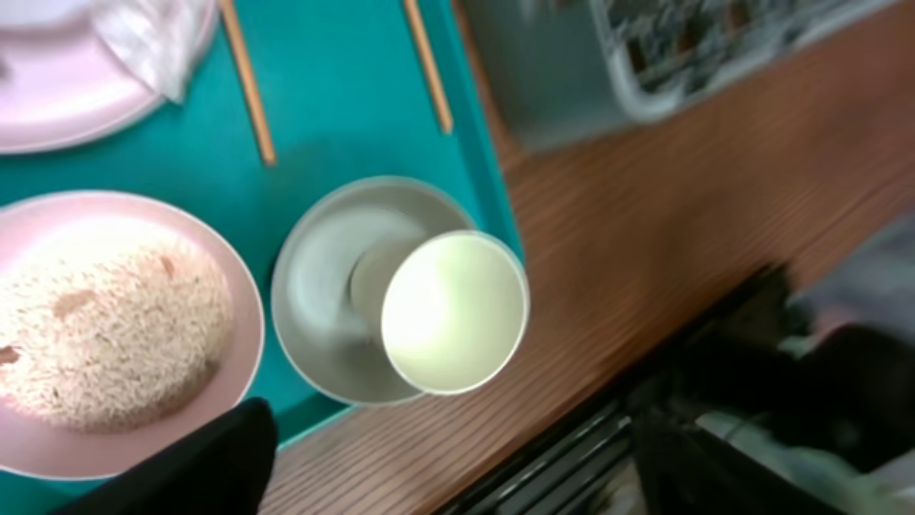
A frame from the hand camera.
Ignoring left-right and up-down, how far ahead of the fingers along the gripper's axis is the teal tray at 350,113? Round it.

0.21 m.

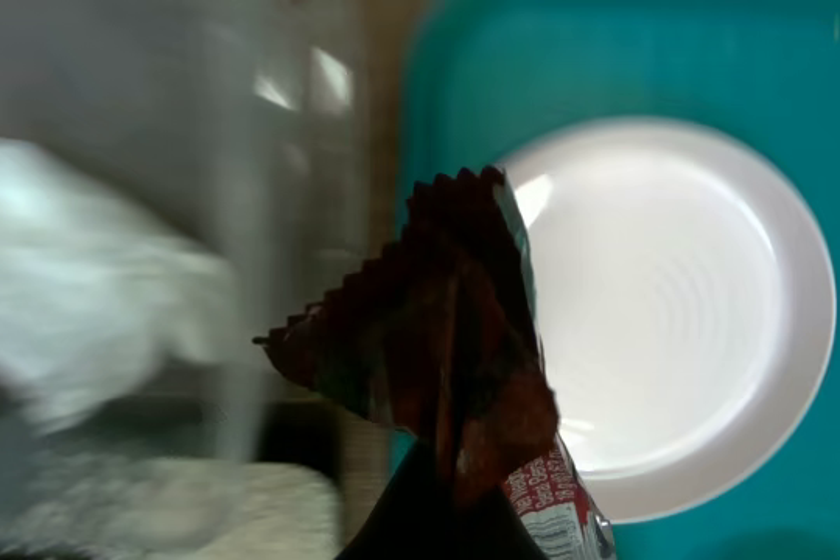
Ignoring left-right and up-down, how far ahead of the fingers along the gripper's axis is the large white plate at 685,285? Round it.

0.14 m.

